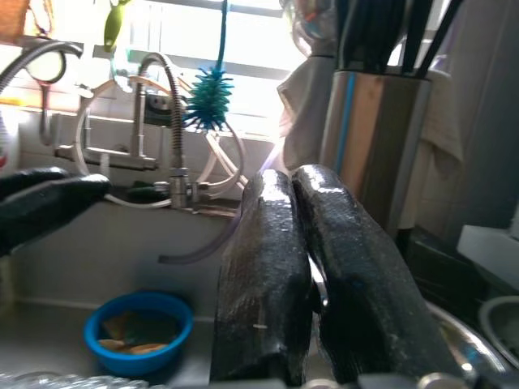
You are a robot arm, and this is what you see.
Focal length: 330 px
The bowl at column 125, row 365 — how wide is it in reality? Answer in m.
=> 0.155
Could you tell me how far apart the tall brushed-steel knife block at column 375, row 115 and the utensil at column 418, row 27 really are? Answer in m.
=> 0.123
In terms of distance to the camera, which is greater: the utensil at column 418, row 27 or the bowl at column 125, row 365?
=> bowl
